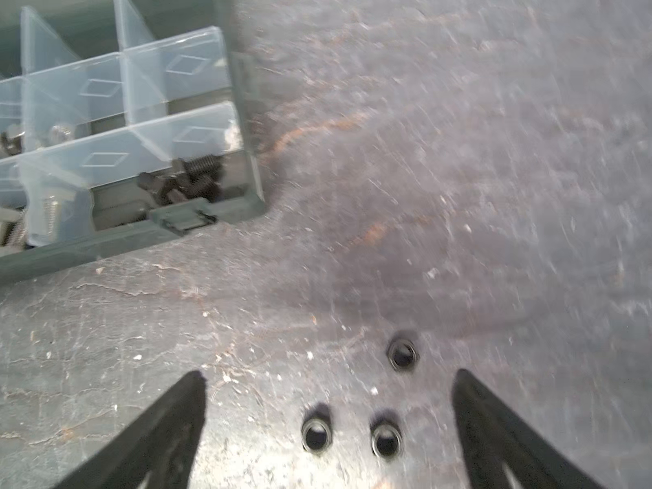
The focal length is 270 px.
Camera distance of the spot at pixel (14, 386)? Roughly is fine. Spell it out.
Twenty-one centimetres.
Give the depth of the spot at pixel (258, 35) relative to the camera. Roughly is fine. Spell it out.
Twenty-seven centimetres.
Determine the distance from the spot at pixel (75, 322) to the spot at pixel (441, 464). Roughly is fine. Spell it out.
Twenty-nine centimetres.
